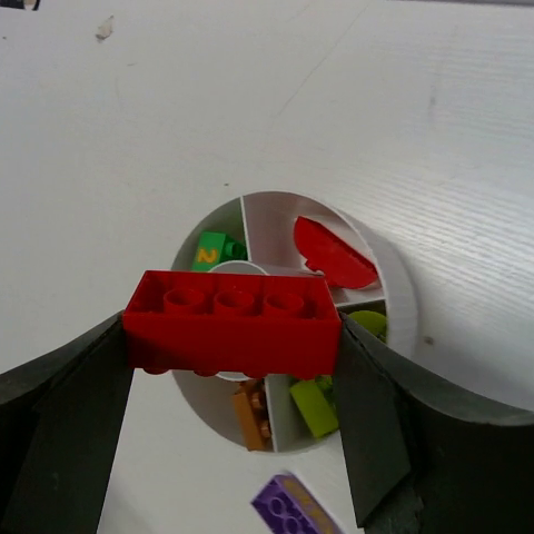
- In the OpenGL convention, where the camera looks down the negative z axis, which object has the more negative z value, the red lego located at (206, 323) or the purple lego located at (286, 505)?
= the purple lego
- If the photo is revealed on screen with an upward wipe, which of the purple lego located at (286, 505) or the green lego located at (216, 249) shows up first?
= the purple lego
